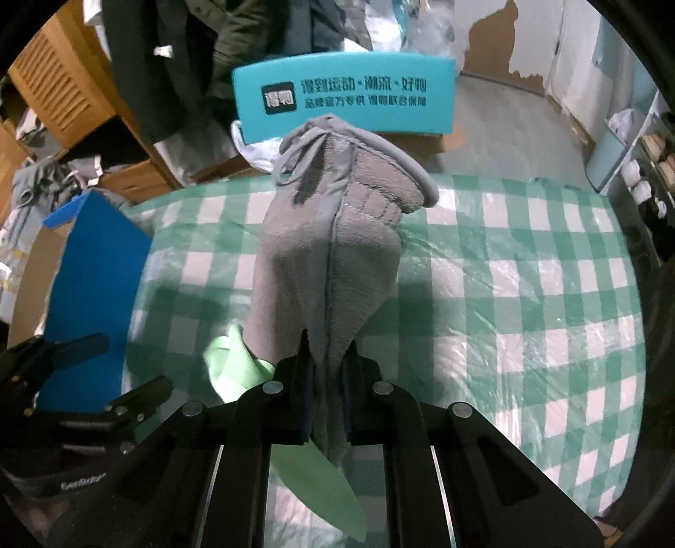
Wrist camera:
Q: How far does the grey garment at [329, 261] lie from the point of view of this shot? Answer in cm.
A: 10.6 centimeters
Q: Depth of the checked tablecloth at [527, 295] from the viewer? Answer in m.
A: 0.190 meters
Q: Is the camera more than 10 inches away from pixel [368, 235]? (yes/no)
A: no
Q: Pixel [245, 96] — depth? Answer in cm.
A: 32.3 centimeters
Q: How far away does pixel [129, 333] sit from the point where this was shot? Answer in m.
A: 0.221 meters
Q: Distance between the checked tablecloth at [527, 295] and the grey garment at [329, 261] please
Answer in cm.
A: 20.6 centimeters
